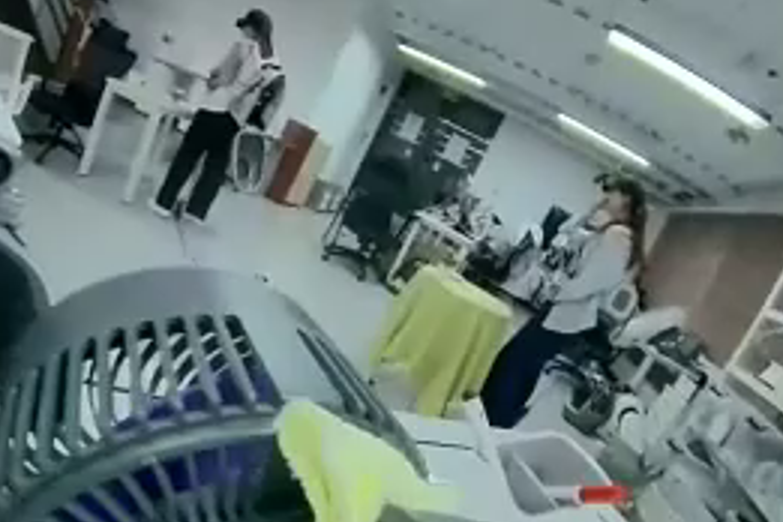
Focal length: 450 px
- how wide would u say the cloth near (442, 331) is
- Just about 55.5 cm.
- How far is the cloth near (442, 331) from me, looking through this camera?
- Depth: 204.7 cm.
